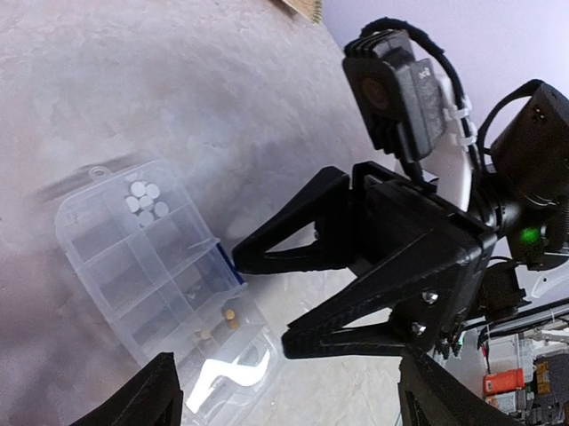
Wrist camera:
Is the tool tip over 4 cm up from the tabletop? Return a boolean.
True

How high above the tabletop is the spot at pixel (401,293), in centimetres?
10.0

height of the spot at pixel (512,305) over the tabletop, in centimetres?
12.3

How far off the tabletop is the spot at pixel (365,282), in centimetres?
8.9

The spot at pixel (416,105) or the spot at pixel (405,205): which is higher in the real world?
spot at pixel (416,105)

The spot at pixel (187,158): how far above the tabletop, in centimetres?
0.0

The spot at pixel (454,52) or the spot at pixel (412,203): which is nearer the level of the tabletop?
spot at pixel (412,203)

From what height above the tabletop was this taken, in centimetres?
14.5

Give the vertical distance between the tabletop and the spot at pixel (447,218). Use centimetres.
12.0

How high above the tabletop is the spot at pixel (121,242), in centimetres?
0.0

